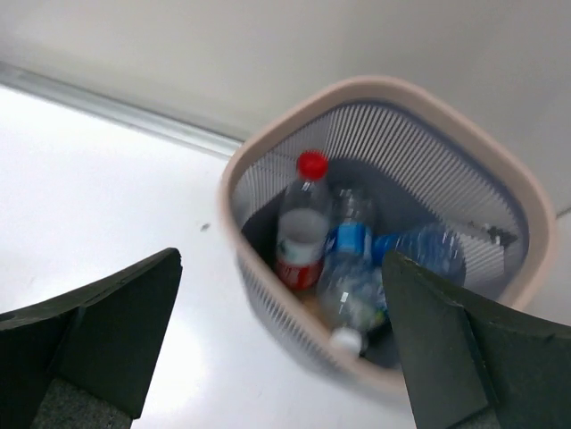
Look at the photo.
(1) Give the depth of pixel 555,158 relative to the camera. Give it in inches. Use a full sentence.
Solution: Pixel 555,158 is at a depth of 19.7 in.
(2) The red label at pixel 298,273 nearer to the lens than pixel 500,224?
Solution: No
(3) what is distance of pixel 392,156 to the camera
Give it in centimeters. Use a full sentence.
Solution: Relative to the camera, pixel 392,156 sits at a depth of 38.8 cm.
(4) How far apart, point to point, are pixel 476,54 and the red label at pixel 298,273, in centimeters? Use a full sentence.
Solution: The actual distance between pixel 476,54 and the red label at pixel 298,273 is close to 34.5 cm.
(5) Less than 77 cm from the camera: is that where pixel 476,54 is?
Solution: Yes
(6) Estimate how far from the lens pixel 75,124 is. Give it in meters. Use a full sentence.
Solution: The depth of pixel 75,124 is 0.659 m.
